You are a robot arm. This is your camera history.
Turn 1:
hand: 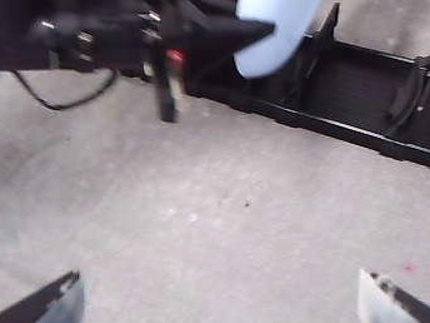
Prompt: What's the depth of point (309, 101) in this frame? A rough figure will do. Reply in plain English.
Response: I'd estimate 23 inches.

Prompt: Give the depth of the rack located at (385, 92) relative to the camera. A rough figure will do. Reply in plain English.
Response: Maybe 23 inches.

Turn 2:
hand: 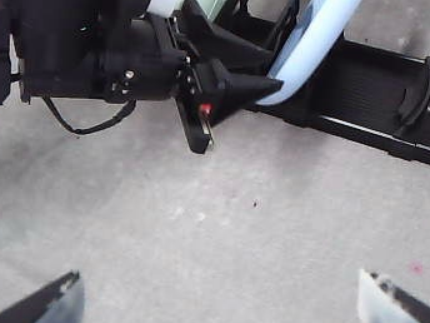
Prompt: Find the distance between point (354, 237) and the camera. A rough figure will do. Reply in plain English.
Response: Depth: 20 inches.

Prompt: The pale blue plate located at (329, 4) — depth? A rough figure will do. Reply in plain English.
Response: Its depth is about 17 inches.

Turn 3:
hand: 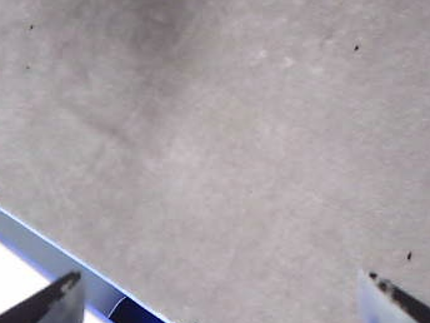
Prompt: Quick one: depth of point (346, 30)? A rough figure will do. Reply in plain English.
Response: Depth: 18 inches.

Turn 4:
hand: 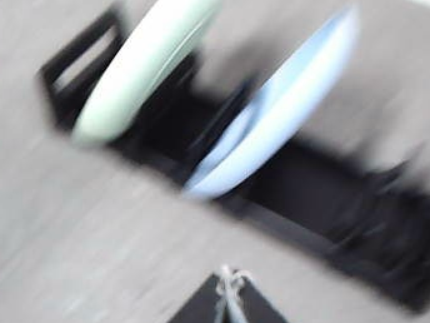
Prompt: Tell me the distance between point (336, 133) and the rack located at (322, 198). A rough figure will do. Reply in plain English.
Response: It's about 4 inches.

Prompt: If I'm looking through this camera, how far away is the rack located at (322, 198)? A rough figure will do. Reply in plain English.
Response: Maybe 21 inches.

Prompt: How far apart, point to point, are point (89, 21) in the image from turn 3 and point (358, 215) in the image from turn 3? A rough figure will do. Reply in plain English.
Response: Roughly 12 inches.

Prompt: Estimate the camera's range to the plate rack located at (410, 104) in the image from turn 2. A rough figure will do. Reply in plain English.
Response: 22 inches, roughly.

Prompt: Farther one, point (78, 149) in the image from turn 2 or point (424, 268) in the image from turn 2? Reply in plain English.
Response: Point (78, 149) in the image from turn 2.

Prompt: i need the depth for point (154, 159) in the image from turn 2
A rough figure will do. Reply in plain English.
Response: Looks like 23 inches.

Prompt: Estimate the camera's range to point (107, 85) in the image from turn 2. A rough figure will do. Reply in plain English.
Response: Approximately 16 inches.

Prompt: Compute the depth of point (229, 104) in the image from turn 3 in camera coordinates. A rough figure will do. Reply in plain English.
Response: 18 inches or so.

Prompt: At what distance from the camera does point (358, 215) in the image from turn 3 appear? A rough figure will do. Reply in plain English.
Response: 16 inches.

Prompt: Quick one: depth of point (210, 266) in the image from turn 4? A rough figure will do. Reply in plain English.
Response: It's 20 inches away.

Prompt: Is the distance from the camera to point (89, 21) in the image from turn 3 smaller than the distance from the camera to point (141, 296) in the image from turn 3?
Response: No.

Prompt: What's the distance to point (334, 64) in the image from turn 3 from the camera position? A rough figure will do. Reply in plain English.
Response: 17 inches or so.

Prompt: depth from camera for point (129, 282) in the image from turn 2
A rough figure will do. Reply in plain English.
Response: Point (129, 282) in the image from turn 2 sits about 21 inches away.

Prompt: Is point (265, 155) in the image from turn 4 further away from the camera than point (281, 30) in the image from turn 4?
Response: No.

